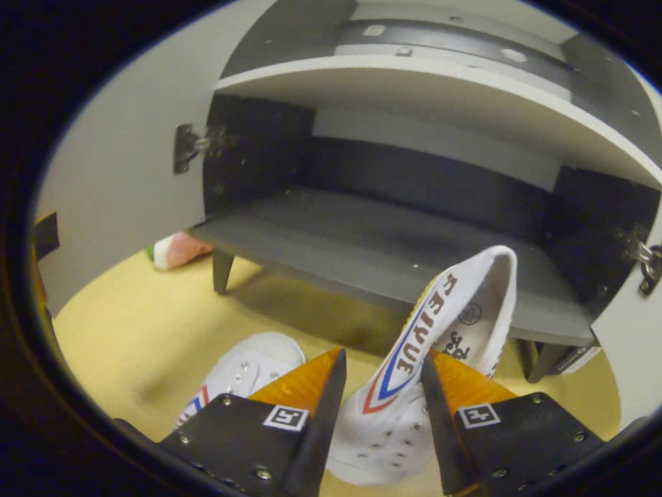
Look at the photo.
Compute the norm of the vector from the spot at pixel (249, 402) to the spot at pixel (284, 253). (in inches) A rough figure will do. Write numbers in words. six inches
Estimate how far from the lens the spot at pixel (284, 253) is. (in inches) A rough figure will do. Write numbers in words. eight inches
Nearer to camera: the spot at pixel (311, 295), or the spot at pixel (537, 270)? the spot at pixel (537, 270)
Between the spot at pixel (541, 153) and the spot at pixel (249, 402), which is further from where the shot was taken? the spot at pixel (541, 153)
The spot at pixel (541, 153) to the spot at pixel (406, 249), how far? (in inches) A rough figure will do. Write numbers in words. twelve inches
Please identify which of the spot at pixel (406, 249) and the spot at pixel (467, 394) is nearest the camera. the spot at pixel (467, 394)
